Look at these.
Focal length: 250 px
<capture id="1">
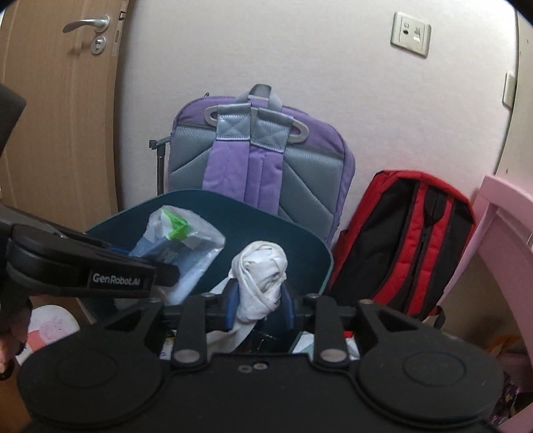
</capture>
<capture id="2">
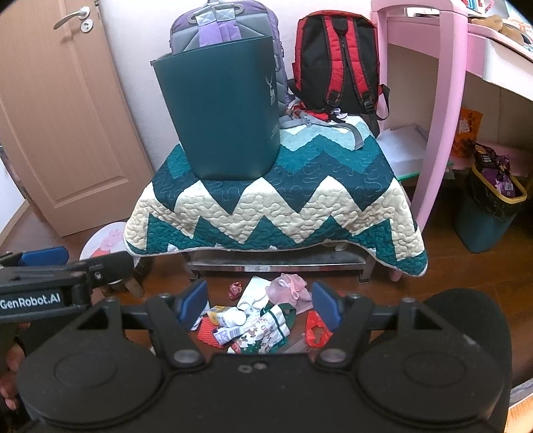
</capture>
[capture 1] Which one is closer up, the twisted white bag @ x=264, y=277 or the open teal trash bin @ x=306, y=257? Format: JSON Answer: {"result": "twisted white bag"}
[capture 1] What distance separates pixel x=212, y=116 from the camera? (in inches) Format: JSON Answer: {"result_in": 13.1}
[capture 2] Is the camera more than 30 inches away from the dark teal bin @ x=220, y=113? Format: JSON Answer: {"result": false}
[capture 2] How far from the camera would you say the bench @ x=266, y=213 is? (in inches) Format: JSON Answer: {"result_in": 20.9}
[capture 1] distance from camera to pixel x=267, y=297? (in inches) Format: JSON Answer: {"result_in": 4.9}
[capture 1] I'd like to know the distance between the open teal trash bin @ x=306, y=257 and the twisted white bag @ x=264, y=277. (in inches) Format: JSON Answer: {"result_in": 6.6}
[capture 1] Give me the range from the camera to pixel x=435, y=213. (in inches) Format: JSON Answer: {"result_in": 15.7}
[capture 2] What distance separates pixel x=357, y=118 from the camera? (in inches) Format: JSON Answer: {"result_in": 27.4}
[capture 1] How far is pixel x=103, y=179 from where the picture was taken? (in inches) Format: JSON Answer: {"result_in": 23.8}
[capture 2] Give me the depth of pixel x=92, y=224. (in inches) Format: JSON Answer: {"result_in": 44.0}
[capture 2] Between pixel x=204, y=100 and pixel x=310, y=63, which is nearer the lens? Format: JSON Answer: {"result": "pixel x=204, y=100"}
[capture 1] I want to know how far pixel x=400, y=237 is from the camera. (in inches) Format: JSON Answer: {"result_in": 17.1}
